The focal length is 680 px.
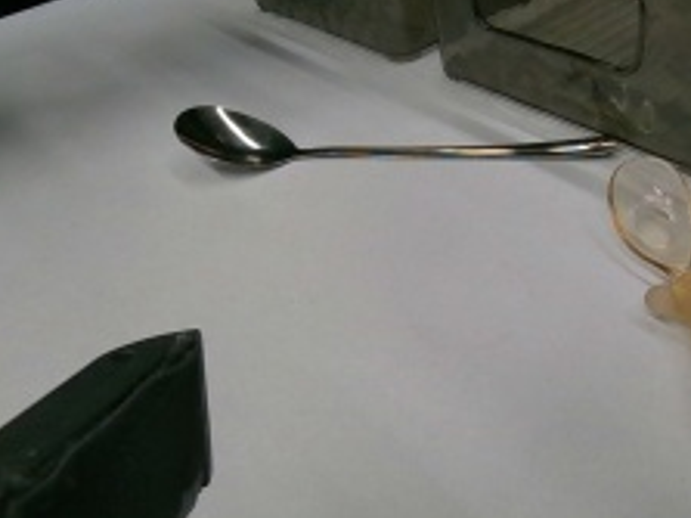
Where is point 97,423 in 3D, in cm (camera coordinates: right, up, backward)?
(-2.3, -1.6, -6.8)

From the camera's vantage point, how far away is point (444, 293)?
0.700 ft

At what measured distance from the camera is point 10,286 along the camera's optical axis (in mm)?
276

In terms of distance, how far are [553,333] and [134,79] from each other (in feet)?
0.99

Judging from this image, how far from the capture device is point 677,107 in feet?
0.72

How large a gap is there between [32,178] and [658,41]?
27.8 centimetres

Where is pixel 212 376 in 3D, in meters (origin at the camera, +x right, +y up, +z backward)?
(-0.040, -0.036, -0.212)

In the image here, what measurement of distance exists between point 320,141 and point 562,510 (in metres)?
0.20

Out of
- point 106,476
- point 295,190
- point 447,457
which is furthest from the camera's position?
point 295,190

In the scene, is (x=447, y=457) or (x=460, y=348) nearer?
(x=447, y=457)

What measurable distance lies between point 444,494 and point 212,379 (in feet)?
0.28

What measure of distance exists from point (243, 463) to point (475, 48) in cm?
20.1

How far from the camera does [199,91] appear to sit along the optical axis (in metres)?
0.37

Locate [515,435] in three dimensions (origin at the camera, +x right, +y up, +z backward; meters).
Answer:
(0.044, -0.046, -0.167)

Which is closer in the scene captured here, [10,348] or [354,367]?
[354,367]

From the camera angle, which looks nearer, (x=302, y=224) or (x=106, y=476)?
(x=106, y=476)

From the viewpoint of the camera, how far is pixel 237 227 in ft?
0.89

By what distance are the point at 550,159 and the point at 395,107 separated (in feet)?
0.28

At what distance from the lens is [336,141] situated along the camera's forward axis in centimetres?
30.1

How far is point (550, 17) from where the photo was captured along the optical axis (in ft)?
0.81

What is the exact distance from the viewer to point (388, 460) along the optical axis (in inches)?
6.76

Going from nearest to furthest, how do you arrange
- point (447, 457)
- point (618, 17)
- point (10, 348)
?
1. point (447, 457)
2. point (618, 17)
3. point (10, 348)

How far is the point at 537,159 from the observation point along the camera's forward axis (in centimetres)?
25.6
